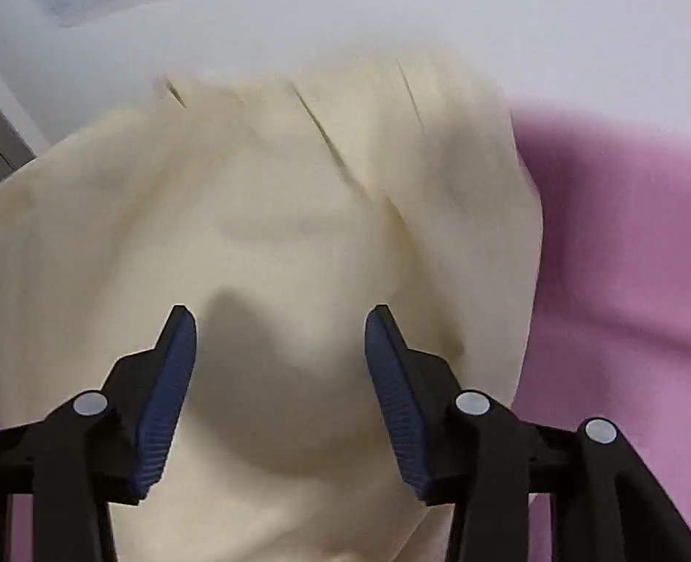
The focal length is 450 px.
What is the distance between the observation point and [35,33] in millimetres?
465

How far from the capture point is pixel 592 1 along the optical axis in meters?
0.13

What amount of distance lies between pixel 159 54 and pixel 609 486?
0.41 meters

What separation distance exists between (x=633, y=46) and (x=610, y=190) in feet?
0.20

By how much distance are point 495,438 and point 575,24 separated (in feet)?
0.52

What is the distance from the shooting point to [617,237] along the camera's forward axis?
175 mm

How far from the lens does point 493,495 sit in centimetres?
6.1

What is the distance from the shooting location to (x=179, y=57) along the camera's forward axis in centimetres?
31.8

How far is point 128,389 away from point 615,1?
197mm

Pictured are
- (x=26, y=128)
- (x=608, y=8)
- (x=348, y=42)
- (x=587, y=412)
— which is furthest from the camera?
(x=26, y=128)

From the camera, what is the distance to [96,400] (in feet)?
0.24

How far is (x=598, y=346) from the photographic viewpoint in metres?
0.18

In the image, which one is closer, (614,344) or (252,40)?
(614,344)

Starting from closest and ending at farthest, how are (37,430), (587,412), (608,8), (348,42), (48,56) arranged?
(37,430), (608,8), (587,412), (348,42), (48,56)

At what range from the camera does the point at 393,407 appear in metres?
0.09

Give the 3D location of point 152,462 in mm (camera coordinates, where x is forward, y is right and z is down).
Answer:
(73, -33, 34)

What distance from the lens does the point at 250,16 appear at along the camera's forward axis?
24.1 centimetres

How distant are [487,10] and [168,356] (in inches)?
6.99

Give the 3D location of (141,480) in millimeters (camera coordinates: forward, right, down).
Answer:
(66, -33, 35)

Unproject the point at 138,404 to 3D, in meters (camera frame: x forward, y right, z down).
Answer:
(0.077, -0.038, 0.024)

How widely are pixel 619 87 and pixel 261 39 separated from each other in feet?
0.69

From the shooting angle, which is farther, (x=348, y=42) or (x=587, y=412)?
(x=348, y=42)

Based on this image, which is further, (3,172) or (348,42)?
(3,172)
